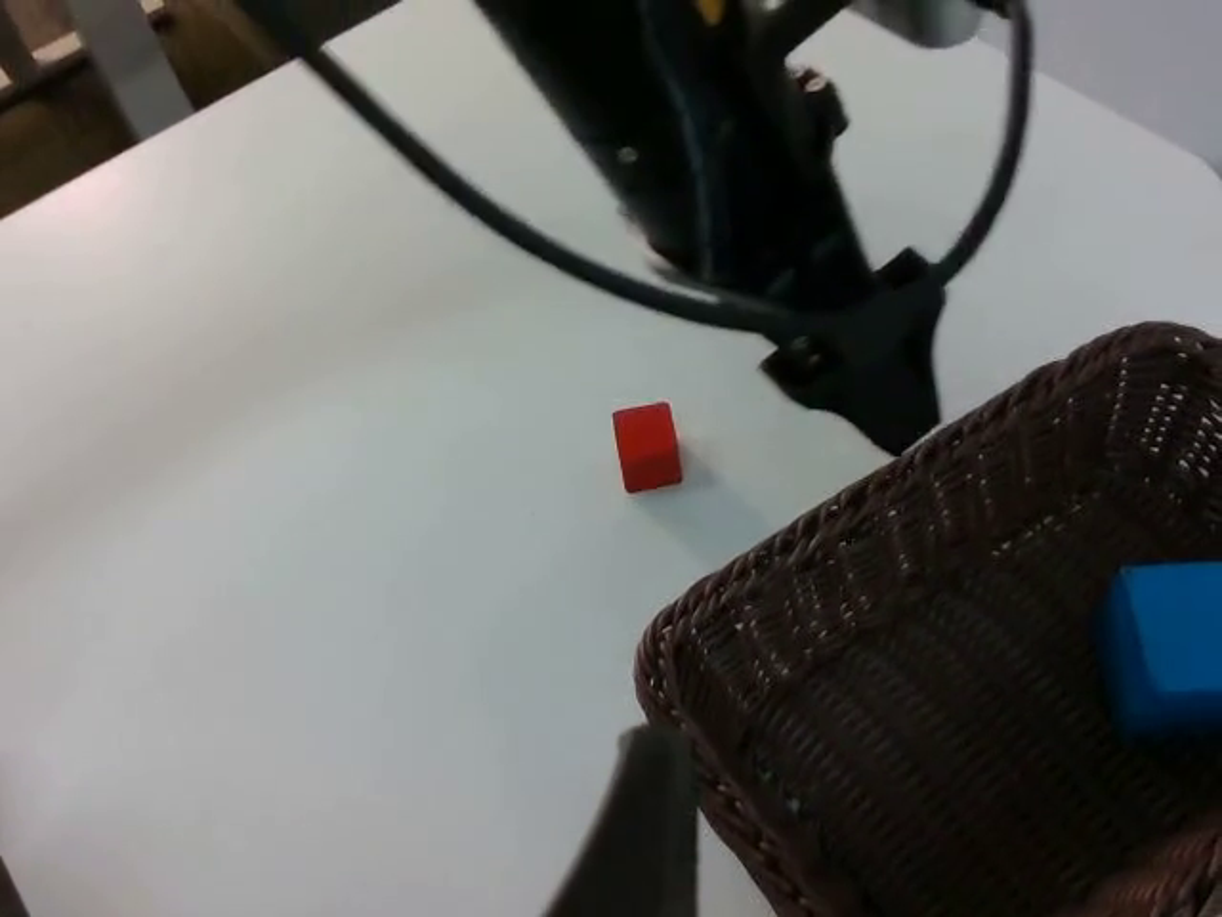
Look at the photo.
Operator: What's the small red cube at pixel [648, 446]'s width?
(A) 0.083 m
(B) 0.029 m
(C) 0.049 m
Robot: (B)
Operator: Depth check: which is nearer the camera, the basket at pixel [860, 633] or the blue cube at pixel [1161, 652]?
(A) the basket
(B) the blue cube
Robot: (B)
